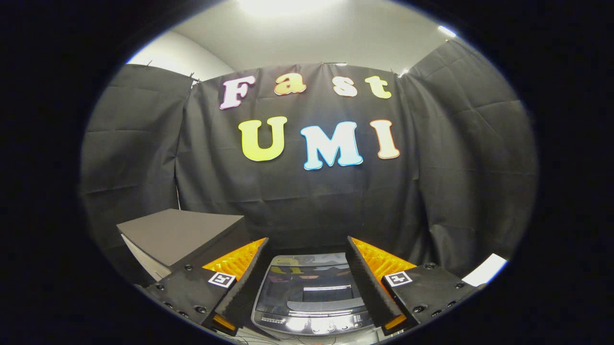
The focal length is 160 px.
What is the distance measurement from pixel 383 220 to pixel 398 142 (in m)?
0.592

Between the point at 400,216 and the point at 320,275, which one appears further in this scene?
the point at 400,216

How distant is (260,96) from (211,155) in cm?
57.7

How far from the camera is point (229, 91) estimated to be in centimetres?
88.9

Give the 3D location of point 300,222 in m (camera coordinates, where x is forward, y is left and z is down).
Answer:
(0.912, 0.067, 0.297)

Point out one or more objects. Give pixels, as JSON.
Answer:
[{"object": "control panel", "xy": [314, 324]}, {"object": "top-loading washing machine", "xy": [312, 297]}, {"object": "pale ceiling", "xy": [307, 33]}]

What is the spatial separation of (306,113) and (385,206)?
0.833 metres

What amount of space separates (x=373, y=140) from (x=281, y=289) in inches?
38.33

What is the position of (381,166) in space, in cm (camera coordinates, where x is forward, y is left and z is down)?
(89.3, -42.7, -8.5)

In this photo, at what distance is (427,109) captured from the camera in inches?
28.39

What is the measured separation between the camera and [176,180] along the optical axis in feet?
2.420

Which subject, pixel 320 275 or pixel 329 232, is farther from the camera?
pixel 329 232

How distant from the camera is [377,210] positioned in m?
0.899

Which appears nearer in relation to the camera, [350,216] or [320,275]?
[320,275]

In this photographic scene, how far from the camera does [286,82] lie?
3.069ft

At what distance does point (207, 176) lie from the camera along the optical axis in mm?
834

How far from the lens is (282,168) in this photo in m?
0.915

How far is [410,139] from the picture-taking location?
0.881m
